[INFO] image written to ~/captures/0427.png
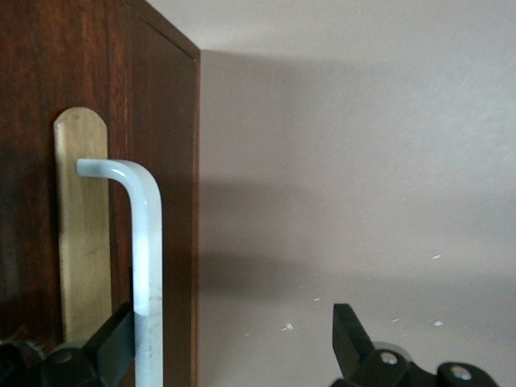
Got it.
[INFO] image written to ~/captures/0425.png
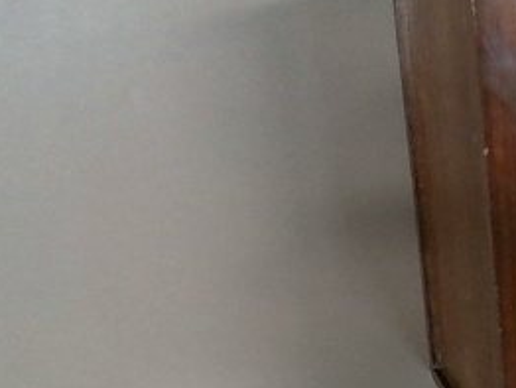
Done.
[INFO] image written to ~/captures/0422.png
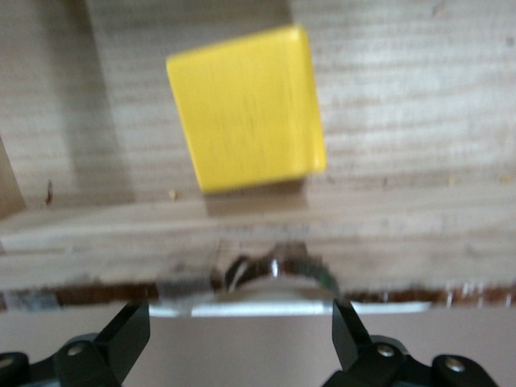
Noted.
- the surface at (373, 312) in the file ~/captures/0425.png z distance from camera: 26.0 inches
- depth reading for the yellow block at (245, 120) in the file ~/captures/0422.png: 5.8 inches
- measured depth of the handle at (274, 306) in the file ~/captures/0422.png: 4.9 inches
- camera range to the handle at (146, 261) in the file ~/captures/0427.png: 4.9 inches
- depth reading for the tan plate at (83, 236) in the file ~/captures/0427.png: 5.5 inches
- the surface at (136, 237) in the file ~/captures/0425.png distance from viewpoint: 25.4 inches
